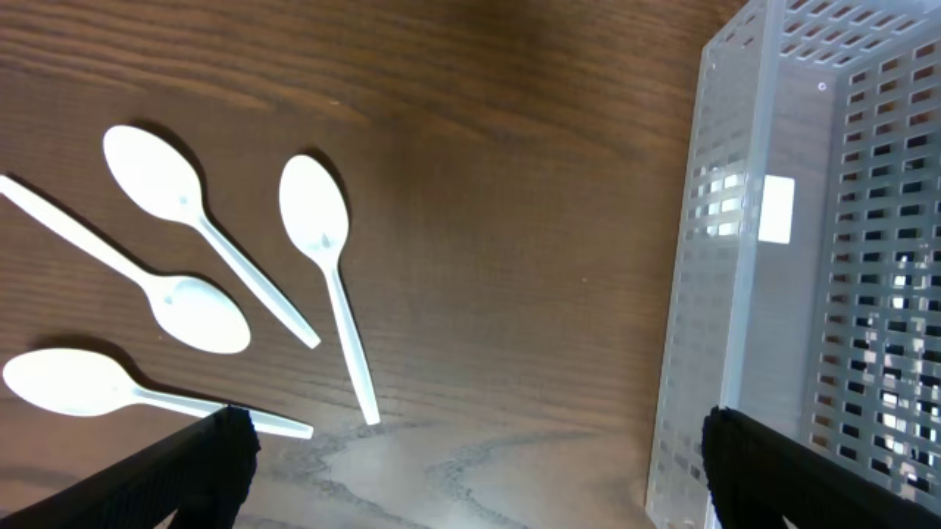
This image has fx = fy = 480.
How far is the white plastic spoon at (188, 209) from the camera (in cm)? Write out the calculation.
Real size: about 17.1 cm
Edge pixels: (109, 130), (318, 339)
Size in the image = sqrt((318 - 109)^2 + (339 - 130)^2) = 296 px
Depth = focal length * real size / size in the image = 480 * 17.1 / 296 = 27.7 cm
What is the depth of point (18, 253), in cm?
27.6
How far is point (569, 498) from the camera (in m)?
0.310
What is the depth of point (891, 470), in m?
0.271
